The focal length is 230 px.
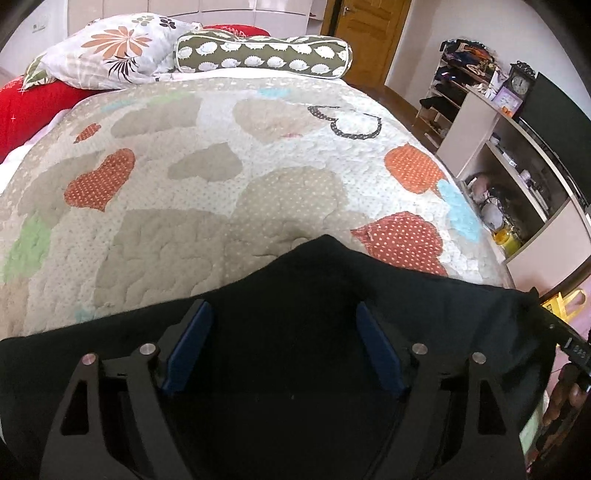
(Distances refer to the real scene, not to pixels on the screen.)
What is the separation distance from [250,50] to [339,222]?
0.446m

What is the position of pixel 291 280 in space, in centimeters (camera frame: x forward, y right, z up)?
(12.4, 0.4, -2.1)

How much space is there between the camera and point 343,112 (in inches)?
11.04

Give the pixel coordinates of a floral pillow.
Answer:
(110, 51)

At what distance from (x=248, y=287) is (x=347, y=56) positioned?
0.544 m

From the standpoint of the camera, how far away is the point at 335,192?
0.178 meters

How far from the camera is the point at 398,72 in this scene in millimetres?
1918

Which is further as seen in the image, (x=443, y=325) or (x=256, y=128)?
(x=256, y=128)

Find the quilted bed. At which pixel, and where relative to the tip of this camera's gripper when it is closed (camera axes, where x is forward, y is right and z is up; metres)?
[221,166], offset (0.057, -0.055, 0.101)

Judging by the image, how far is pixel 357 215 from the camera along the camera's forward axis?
17.0cm

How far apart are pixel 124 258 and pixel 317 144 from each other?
0.205 meters

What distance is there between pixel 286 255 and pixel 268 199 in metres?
0.056

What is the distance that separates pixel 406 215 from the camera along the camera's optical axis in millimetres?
180

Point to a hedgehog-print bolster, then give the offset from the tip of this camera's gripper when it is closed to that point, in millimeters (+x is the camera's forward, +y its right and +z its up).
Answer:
(266, 55), offset (233, -38, 431)

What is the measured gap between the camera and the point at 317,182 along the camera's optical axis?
0.182 meters

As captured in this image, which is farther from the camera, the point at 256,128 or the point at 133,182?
the point at 256,128

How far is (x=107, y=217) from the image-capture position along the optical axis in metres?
0.143

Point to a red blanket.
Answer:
(29, 107)

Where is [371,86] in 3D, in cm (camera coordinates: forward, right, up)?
(218.8, 108.2, 191.7)

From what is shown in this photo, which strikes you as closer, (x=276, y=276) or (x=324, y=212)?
(x=276, y=276)

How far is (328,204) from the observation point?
171 mm
